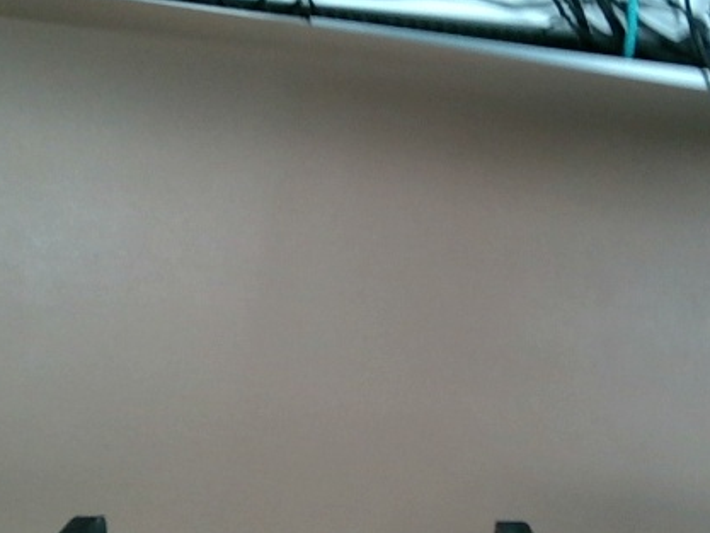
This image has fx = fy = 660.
What's the z-distance of pixel (186,191) from the camera? 57.6 cm, roughly.
Pixel (259,300) is how far from the camera? Estimated at 56.5 cm.
What is the depth value of pixel (317,275)? Depth: 56.7 cm.
Where along the depth axis is pixel (101,348), counting from the camera? About 56.1 cm.
Between pixel (538,511) and pixel (659,395), how far is it? My estimate is 14.2 cm.
Camera distance of pixel (659,395)? It's about 55.5 cm away.
